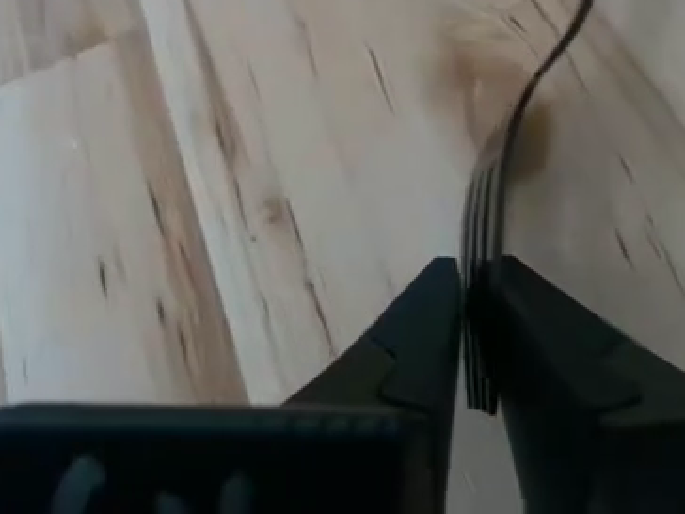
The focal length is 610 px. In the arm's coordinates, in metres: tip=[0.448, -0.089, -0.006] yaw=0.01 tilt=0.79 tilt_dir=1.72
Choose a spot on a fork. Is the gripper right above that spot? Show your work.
Fork: at (486, 202)
Spot straight below the gripper: (482, 288)
Error right in the image ≈ 0.001 m
Error up in the image ≈ 0.016 m
Image right, in the arm's axes = (cos(yaw), sin(yaw)) = (cos(0.01), sin(0.01)) = (1.000, 0.010)
Image up, in the arm's axes = (-sin(yaw), cos(yaw)) = (-0.010, 1.000)
Move = error right × image right + error up × image up = 0.001 × (1.000, 0.010) + 0.016 × (-0.010, 1.000) = (0.001, 0.016) m
Goal = tip + move = (0.448, -0.089) + (0.001, 0.016) = (0.449, -0.073) m
Distance to move = √(0.001² + 0.016²) = 0.016 m
Lined up (within 0.02 m)? 0.016 < 0.02, so yes
